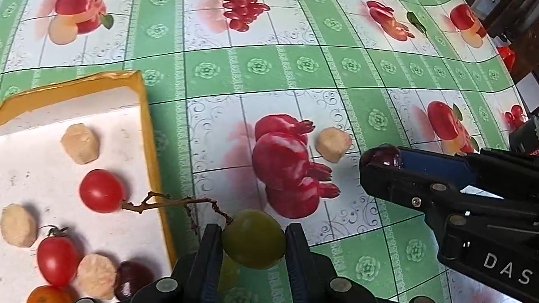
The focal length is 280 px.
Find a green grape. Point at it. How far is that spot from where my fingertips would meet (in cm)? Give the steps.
Where the fingertips would meet: pixel (252, 232), depth ≈ 13.1 cm
Green grape: pixel (255, 242), depth ≈ 10.9 cm
Forward = object depth - fingertip depth = 10.9 - 13.1 = -2.2 cm
Right of the fingertips ≈ 0.1 cm
Down from the fingertips ≈ -0.2 cm
Distance = √(forward² + right² + down²) = √((-2.2)² + 0.1² + (-0.2)²) = 2.2 cm
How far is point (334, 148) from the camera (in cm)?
20.7
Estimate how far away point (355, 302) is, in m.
0.068
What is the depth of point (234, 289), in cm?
17.3
